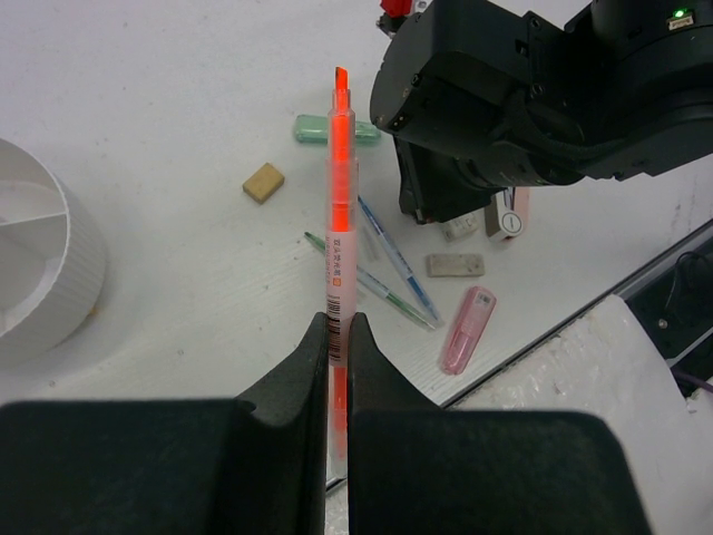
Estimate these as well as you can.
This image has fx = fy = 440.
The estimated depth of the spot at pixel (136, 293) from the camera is 0.354 metres.
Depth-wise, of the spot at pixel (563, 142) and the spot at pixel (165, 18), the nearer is the spot at pixel (563, 142).
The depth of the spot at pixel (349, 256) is 0.130 metres.
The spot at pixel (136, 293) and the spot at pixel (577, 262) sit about 0.420 metres from each other.
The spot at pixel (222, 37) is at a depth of 0.433 metres.
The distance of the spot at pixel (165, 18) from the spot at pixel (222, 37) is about 0.057 metres.
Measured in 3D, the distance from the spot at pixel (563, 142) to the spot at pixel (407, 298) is 0.225 metres.
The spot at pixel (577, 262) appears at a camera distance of 0.448 metres.
